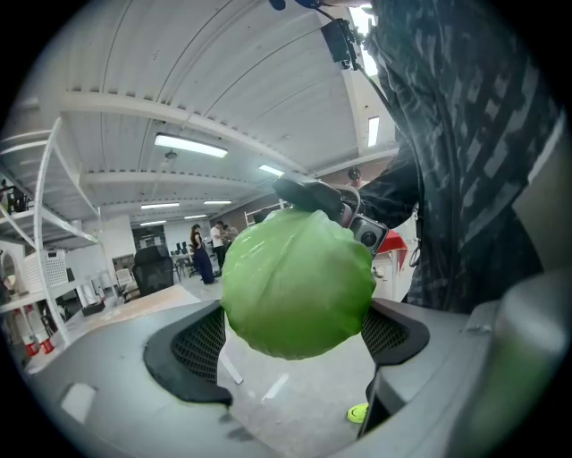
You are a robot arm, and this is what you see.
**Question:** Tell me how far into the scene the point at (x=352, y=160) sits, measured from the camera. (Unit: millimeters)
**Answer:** 3783mm.

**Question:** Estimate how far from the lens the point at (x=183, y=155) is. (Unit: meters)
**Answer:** 2.193m.

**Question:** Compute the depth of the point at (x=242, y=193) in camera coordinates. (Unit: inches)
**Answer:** 213.9in.

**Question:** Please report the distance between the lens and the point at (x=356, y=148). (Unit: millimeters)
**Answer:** 3429mm.

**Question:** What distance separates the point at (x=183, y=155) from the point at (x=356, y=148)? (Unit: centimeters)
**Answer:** 448.6cm.

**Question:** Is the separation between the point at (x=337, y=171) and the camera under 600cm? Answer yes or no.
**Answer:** Yes.

